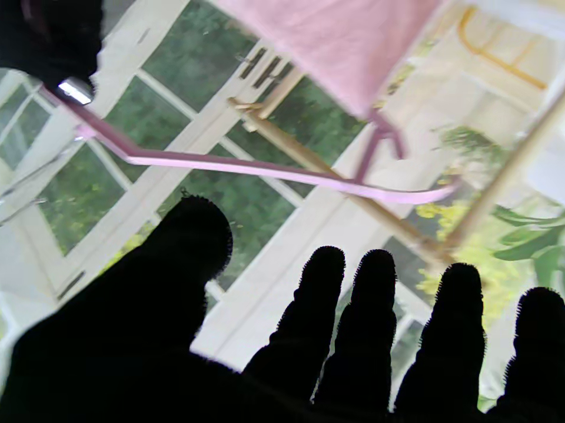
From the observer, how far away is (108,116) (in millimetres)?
721

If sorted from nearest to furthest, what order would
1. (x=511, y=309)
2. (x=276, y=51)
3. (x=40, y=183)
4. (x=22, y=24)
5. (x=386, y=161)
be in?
1. (x=22, y=24)
2. (x=511, y=309)
3. (x=386, y=161)
4. (x=276, y=51)
5. (x=40, y=183)

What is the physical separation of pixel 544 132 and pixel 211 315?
47.9cm

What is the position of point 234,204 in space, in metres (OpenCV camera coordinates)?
(-0.078, -0.011, 0.552)

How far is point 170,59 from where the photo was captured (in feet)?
2.255

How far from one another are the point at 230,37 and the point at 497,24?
1.540ft

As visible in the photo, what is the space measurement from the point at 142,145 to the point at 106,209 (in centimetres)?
14.0

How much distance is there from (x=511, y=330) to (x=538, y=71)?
1.182 feet

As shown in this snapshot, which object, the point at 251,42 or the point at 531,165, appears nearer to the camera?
the point at 531,165

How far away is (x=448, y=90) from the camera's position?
0.461 meters

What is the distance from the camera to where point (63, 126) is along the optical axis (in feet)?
2.524

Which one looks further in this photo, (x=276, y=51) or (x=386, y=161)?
(x=276, y=51)

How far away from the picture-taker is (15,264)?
0.692 m

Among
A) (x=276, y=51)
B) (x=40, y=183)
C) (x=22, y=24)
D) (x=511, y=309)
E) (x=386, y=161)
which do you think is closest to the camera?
(x=22, y=24)

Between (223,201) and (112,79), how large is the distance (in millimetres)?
422

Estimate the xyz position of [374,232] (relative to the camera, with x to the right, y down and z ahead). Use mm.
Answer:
(137, 32, 466)

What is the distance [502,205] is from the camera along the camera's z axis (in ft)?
1.315

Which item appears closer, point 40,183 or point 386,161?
point 386,161

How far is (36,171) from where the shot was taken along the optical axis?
757 mm

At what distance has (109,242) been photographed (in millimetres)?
627

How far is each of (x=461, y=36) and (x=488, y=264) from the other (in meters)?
0.351

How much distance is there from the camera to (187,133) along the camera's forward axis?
628 millimetres

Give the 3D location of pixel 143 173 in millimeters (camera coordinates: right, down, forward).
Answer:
(-259, -72, 643)
